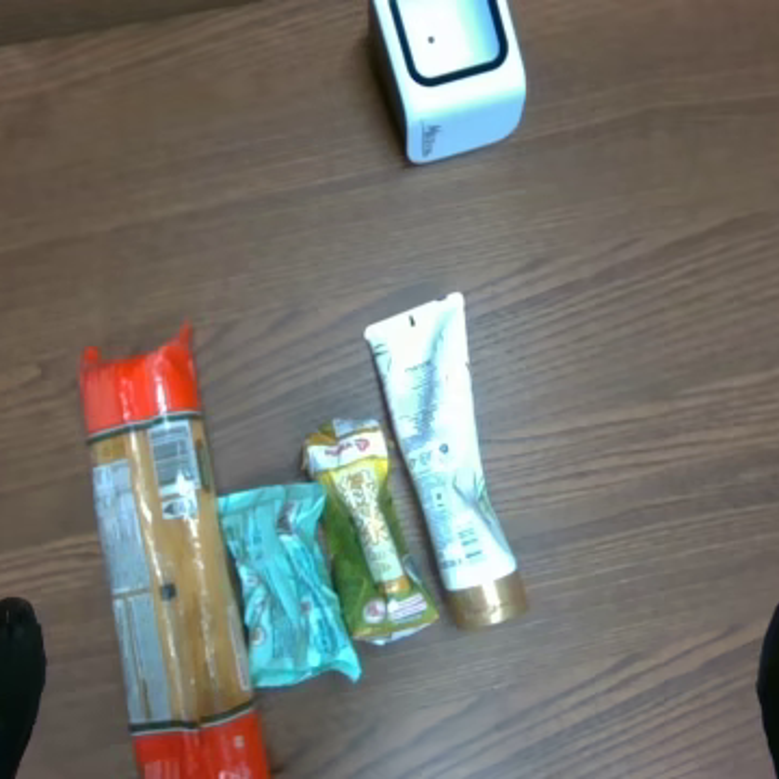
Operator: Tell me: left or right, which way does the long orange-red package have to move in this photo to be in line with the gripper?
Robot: right
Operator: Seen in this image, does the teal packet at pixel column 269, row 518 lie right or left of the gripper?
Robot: left
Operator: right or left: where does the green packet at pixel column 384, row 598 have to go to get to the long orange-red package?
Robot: left
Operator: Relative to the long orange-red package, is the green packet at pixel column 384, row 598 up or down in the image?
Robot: up
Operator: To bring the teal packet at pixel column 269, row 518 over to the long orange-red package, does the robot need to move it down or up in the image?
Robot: down
